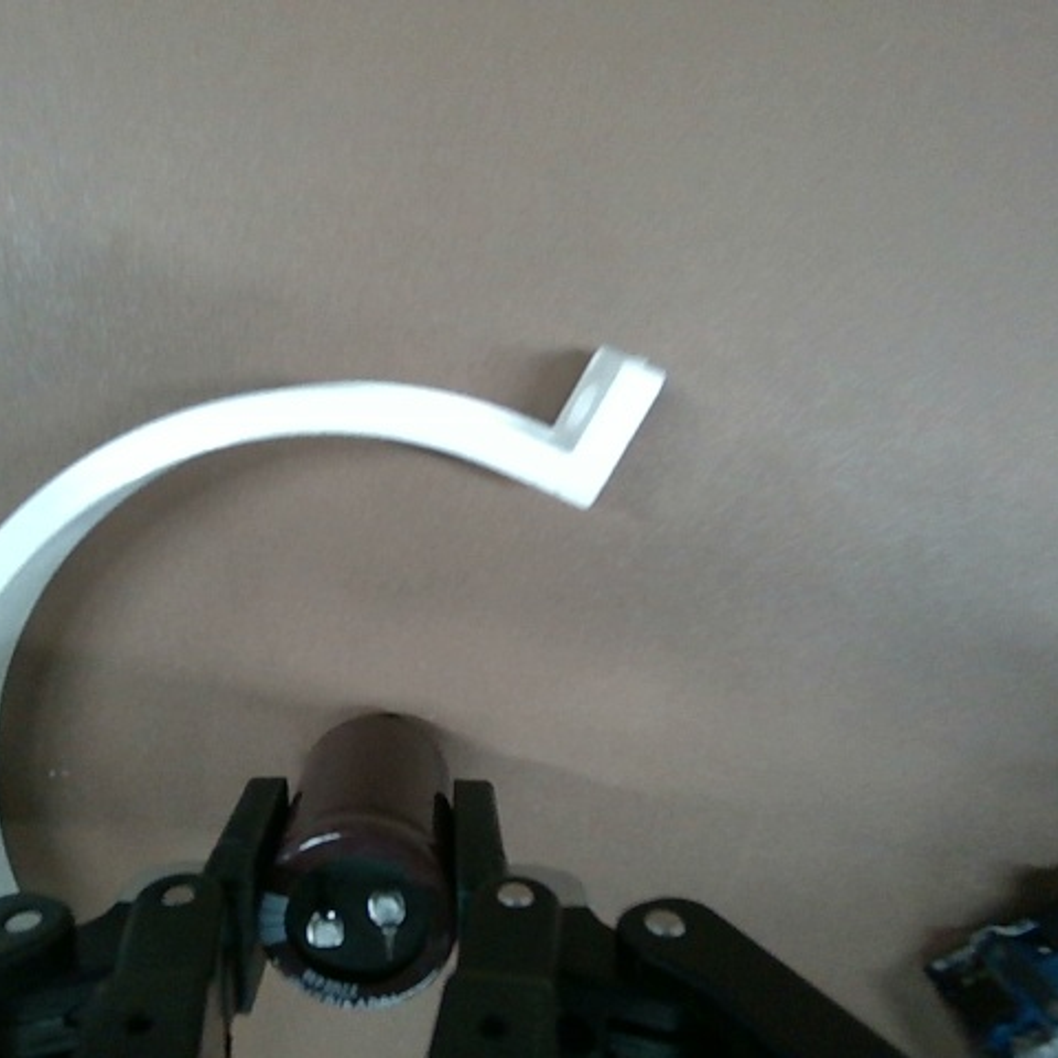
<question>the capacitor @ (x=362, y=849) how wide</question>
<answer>roughly 2.6 centimetres</answer>
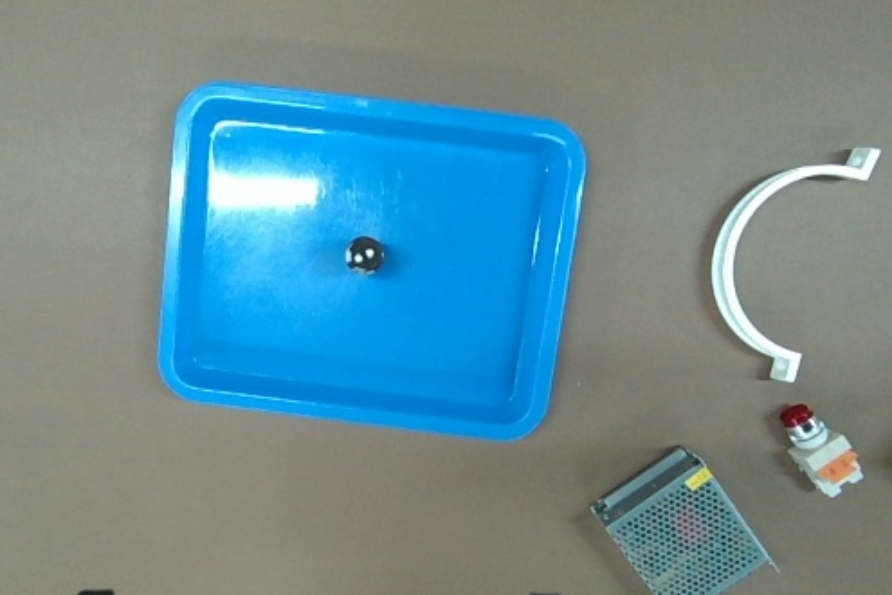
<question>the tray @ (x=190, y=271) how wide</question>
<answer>roughly 33.2 centimetres</answer>
